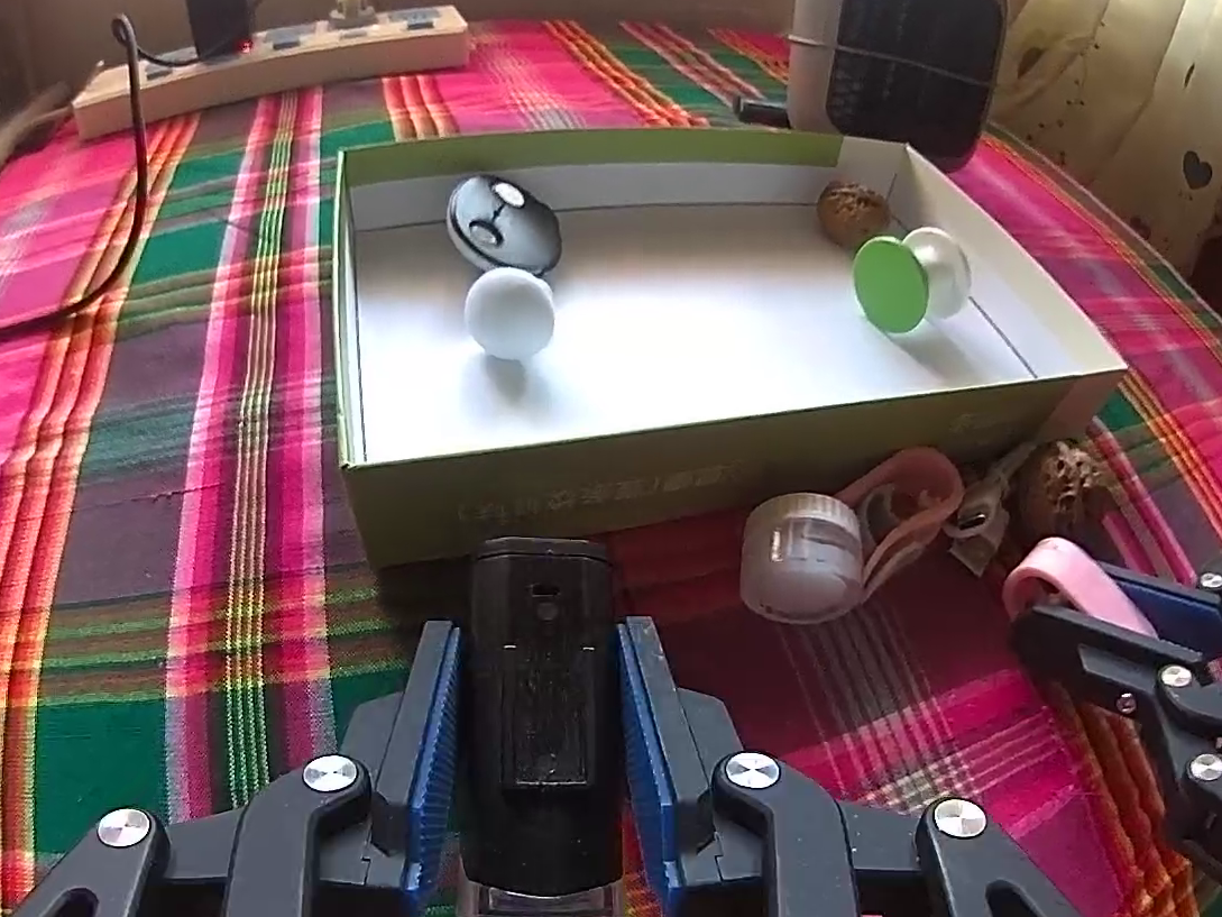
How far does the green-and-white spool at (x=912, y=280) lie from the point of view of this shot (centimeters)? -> 19 centimeters.
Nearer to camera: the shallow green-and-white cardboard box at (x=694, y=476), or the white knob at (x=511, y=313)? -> The shallow green-and-white cardboard box.
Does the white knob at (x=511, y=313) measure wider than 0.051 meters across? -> No.
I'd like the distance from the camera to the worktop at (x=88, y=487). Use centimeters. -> 16 centimeters.
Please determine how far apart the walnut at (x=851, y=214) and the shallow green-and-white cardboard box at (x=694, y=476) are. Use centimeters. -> 16 centimeters.
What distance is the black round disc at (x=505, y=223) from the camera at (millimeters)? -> 208 millimeters.
